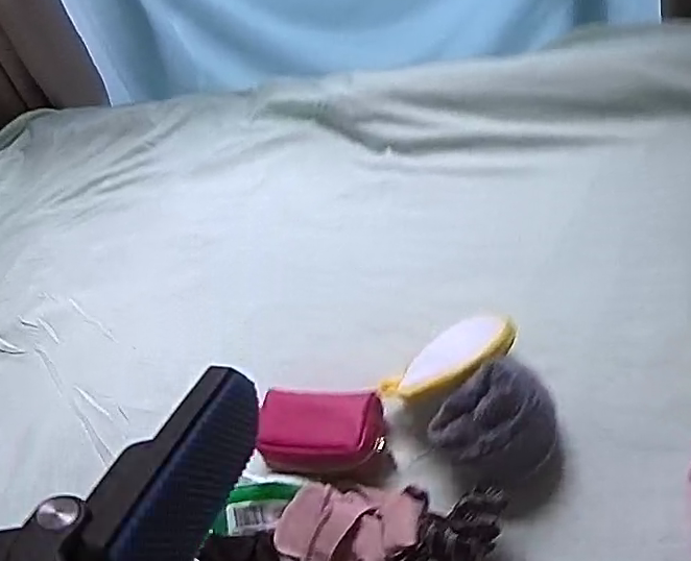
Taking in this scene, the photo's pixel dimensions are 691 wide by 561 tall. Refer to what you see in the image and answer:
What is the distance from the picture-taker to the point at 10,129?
3.727 feet

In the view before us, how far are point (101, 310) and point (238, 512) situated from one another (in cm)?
36.1

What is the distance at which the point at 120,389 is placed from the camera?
2.106ft

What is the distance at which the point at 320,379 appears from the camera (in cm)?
57.8

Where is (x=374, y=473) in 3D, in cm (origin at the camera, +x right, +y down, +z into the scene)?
(1.7, 15.4, 49.6)

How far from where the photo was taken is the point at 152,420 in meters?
0.60

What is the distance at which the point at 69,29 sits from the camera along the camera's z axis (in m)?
1.22

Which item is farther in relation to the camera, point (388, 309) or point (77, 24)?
point (77, 24)

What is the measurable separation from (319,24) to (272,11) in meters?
0.10

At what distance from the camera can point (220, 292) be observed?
69.6 cm

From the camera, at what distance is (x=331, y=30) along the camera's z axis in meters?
1.13

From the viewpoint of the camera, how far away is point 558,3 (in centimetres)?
98.3

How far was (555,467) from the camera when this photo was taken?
44.8cm

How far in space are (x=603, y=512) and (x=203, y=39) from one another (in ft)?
3.72

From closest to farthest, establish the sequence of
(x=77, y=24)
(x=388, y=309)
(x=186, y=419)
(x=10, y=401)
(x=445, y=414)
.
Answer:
(x=186, y=419), (x=445, y=414), (x=388, y=309), (x=10, y=401), (x=77, y=24)

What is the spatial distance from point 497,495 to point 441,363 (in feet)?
0.39

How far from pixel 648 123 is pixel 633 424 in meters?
0.38

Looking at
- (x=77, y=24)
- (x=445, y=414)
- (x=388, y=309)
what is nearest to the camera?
(x=445, y=414)

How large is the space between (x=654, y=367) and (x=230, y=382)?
0.45 metres

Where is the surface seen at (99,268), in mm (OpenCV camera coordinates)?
(-323, -6, 793)

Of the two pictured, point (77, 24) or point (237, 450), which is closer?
point (237, 450)

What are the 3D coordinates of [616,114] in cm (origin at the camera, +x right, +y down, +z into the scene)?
(31.0, -19.2, 67.4)
